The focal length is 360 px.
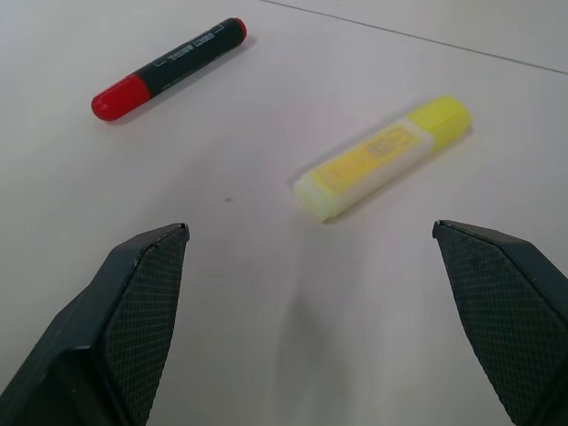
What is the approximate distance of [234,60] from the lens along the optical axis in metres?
0.252

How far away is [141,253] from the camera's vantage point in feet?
0.236

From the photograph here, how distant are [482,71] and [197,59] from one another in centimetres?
19.2

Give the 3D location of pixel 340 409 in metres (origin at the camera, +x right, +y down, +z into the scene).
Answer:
(0.019, 0.066, 0.122)

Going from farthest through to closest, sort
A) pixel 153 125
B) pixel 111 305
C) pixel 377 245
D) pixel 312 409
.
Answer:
1. pixel 153 125
2. pixel 377 245
3. pixel 312 409
4. pixel 111 305

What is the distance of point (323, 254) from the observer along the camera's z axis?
15.9cm

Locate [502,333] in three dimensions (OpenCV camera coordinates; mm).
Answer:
(44, 24, 72)

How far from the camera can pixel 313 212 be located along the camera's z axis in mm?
173

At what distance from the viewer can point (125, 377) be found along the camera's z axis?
61mm

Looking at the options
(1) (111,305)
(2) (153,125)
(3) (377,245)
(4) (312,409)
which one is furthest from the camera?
(2) (153,125)

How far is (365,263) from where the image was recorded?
0.510 ft

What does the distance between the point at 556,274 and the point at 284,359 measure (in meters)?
0.092

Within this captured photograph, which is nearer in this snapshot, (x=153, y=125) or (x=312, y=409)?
(x=312, y=409)

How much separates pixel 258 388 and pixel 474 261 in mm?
83

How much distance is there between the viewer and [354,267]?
0.507 ft

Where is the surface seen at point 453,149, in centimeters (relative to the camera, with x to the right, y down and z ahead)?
(9.2, -3.4, 19.5)

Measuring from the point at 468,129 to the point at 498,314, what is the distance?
16.0 cm

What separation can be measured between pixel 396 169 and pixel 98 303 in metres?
0.157

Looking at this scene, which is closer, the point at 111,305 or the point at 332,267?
the point at 111,305

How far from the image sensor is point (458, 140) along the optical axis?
199 millimetres

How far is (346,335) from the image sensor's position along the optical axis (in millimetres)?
137

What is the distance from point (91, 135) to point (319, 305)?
0.164 meters

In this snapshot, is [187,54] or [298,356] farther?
[187,54]
